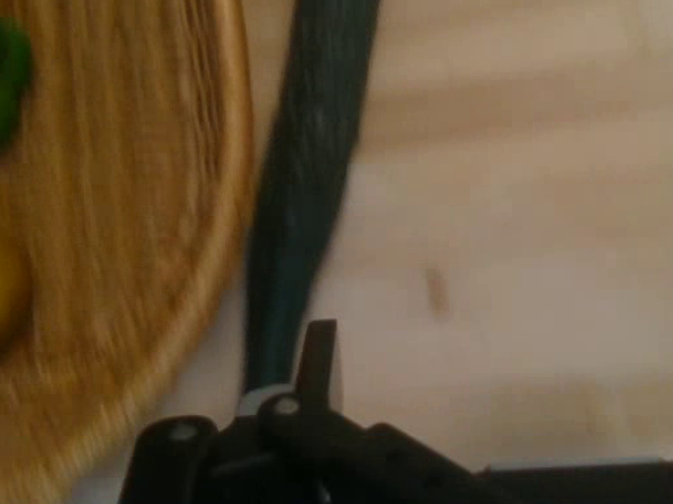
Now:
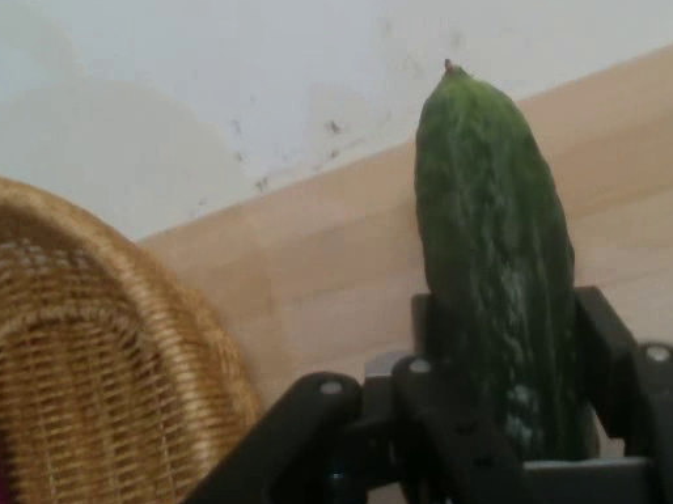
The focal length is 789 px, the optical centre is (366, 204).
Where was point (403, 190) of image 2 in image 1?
out of view
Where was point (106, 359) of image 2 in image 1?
out of view
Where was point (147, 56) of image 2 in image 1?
out of view
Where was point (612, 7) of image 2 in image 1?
out of view
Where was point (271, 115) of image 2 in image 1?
out of view
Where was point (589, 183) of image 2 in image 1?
out of view
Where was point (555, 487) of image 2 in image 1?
on the gripper
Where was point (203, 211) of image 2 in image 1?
out of view
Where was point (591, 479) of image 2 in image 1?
on the gripper
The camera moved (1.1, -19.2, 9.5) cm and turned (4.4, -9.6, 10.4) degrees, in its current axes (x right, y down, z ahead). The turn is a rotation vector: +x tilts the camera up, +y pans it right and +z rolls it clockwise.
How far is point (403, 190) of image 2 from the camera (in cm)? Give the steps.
Match in image 1: out of view, so can't triangulate
Estimated depth ≈ 30.4 cm
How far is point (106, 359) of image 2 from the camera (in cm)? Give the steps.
Match in image 1: out of view, so can't triangulate
Estimated depth ≈ 33.5 cm
